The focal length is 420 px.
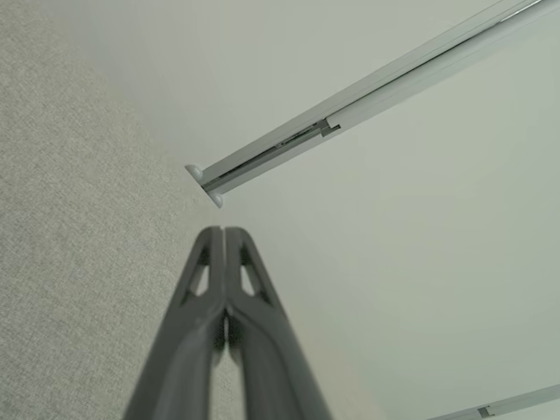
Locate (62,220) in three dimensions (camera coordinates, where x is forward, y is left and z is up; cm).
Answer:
(23.7, 12.7, -0.6)

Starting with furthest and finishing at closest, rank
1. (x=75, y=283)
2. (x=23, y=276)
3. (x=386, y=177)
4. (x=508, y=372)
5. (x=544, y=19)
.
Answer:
(x=508, y=372) → (x=386, y=177) → (x=544, y=19) → (x=75, y=283) → (x=23, y=276)

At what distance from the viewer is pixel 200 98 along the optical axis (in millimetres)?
736

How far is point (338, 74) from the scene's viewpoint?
0.728 m

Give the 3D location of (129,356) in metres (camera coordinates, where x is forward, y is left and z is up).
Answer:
(0.237, 0.087, -0.085)

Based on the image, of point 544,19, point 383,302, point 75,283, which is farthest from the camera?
point 383,302

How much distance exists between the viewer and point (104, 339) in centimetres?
22.5

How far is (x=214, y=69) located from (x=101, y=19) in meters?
0.197

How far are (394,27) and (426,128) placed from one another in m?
0.192

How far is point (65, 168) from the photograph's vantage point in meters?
0.261

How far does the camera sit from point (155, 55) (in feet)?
2.256

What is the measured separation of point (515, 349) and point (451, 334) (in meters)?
0.188

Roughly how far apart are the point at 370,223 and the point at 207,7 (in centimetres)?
52.2

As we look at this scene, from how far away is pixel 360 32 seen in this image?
0.689 meters

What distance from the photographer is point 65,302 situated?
0.213 meters

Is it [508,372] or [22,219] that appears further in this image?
[508,372]

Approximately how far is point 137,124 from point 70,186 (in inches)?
6.22

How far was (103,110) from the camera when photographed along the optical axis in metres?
0.349

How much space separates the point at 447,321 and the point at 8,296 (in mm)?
1073

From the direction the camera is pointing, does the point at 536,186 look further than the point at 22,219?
Yes

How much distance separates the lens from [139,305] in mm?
264

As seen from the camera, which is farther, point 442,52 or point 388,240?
point 388,240

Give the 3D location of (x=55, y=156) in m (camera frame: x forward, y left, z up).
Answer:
(0.258, 0.144, 0.034)
